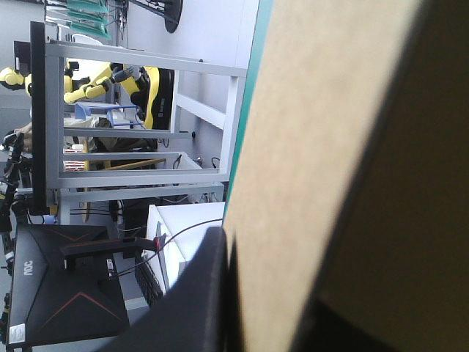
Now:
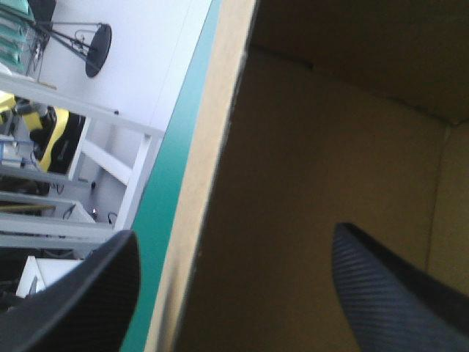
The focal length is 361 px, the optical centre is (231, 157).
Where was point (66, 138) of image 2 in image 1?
[161, 96]
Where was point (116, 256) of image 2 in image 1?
on the gripper
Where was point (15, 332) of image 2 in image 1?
on the gripper
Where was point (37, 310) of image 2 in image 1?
on the gripper
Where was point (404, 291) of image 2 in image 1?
on the gripper
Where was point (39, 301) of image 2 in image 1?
on the gripper
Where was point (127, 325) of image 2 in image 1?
on the gripper
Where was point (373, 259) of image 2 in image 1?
on the gripper
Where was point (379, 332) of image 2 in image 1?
on the gripper
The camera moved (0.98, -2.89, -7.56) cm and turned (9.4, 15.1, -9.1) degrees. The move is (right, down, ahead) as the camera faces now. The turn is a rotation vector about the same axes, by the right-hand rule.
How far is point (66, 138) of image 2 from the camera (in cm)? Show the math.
Match in image 1: (161, 96)
Lens distortion: small
Without the rotation = (161, 96) rotated by (-9.4, -15.1, 9.1) degrees = (64, 134)
Disparity in y = 134 - 138 = -4 px, too small to triangulate
Estimated depth ~ 310.6 cm
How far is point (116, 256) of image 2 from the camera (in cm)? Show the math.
Match in image 1: it moves with the camera, so can't triangulate
Estimated depth ~ 9.9 cm
